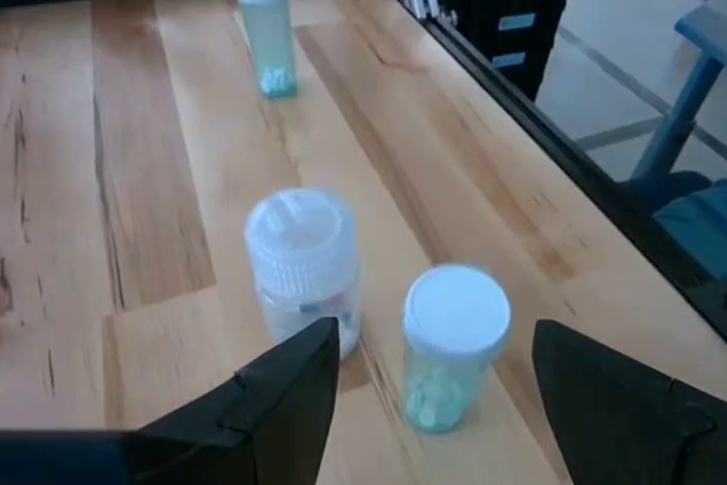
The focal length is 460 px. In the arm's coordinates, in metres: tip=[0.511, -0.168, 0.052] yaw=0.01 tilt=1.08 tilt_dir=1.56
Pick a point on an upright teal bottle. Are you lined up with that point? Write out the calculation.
Upright teal bottle: pixel (453, 344)
Where the gripper would land, going straight down: (440, 369)
Gap right in the image: about 0.003 m
Gap up in the image: about 0.003 m
Image right, in the arm's axes = (cos(yaw), sin(yaw)) = (cos(0.01), sin(0.01)) = (1.000, 0.010)
Image up, in the arm's axes = (-sin(yaw), cos(yaw)) = (-0.010, 1.000)
Move = gap right * image right + gap up * image up = 0.003 * (1.000, 0.010) + 0.003 * (-0.010, 1.000) = (0.003, 0.003) m
Target = tip + move = (0.511, -0.168) + (0.003, 0.003) = (0.514, -0.165) m
Distance to move = sqrt(0.003^2 + 0.003^2) = 0.004 m
Lined up (within 0.02 m)? 0.004 < 0.02, so yes
